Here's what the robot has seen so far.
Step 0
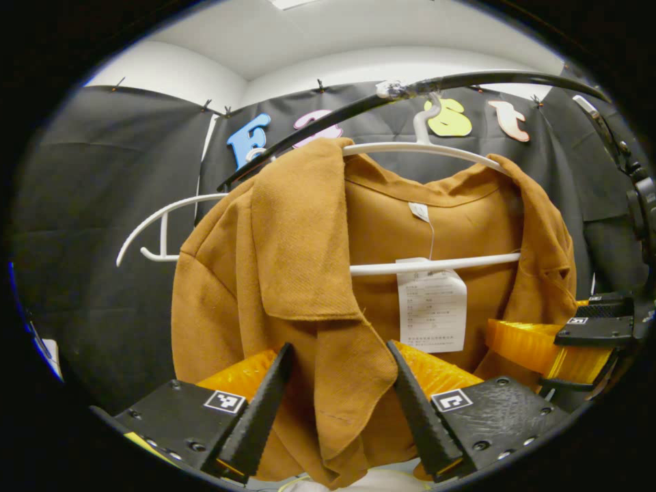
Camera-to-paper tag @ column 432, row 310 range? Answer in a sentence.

That's 14 cm.

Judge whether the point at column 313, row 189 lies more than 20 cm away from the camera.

no

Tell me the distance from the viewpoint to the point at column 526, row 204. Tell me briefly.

Roughly 10 cm from the viewpoint.

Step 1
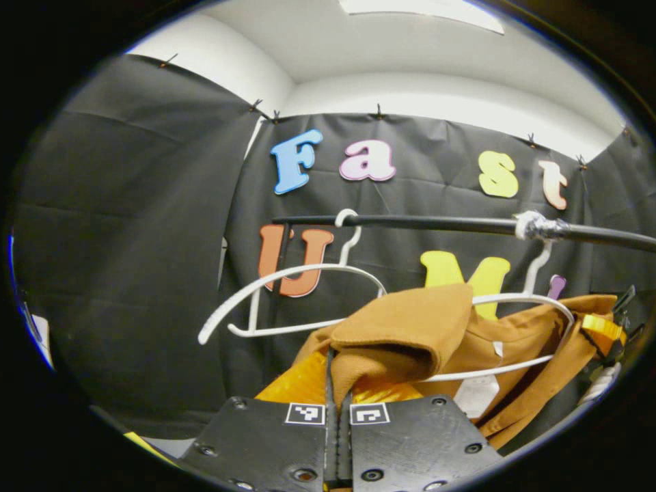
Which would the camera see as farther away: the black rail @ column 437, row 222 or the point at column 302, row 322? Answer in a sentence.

The point at column 302, row 322 is farther.

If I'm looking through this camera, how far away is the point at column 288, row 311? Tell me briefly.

Depth: 76 cm.

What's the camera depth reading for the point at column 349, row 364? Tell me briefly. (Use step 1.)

About 10 cm.

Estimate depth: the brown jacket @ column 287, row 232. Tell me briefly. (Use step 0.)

10 cm from the camera.

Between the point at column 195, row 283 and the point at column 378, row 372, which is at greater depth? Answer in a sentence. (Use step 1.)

My answer is the point at column 195, row 283.

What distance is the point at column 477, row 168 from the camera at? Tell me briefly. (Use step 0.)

Roughly 14 cm from the viewpoint.

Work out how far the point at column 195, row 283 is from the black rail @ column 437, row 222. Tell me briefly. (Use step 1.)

Estimated: 86 cm.

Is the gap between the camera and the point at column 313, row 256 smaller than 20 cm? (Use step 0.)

yes

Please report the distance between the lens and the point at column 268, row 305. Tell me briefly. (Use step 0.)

About 10 cm from the camera.

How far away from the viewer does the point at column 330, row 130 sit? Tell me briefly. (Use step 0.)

74 cm.

